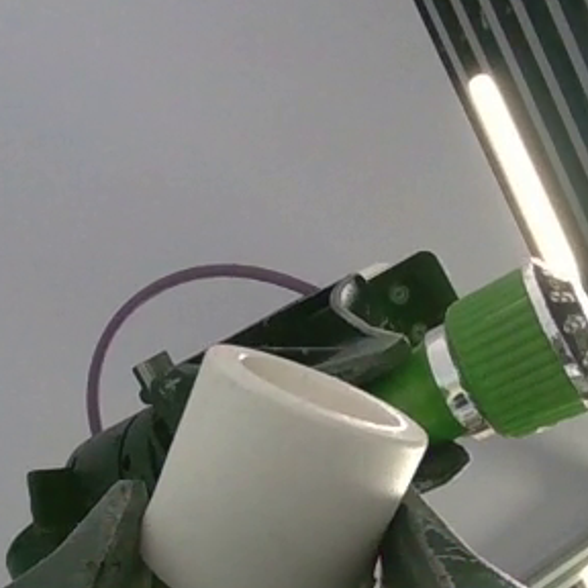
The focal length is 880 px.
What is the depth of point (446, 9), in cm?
290.3
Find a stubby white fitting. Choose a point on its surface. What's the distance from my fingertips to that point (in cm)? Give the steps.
Where the fingertips would meet: pixel (273, 496), depth ~ 14.9 cm
Stubby white fitting: pixel (297, 452), depth ~ 11.6 cm
Ahead = object depth - fingertip depth = 11.6 - 14.9 = -3.3 cm
Right of the fingertips ~ 0.4 cm
Down from the fingertips ~ -1.0 cm
Total distance = sqrt(ahead**2 + right**2 + down**2) = sqrt((-3.3)**2 + 0.4**2 + (-1.0)**2) = 3.5 cm
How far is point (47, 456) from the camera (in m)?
0.84
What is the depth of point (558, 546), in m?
0.99
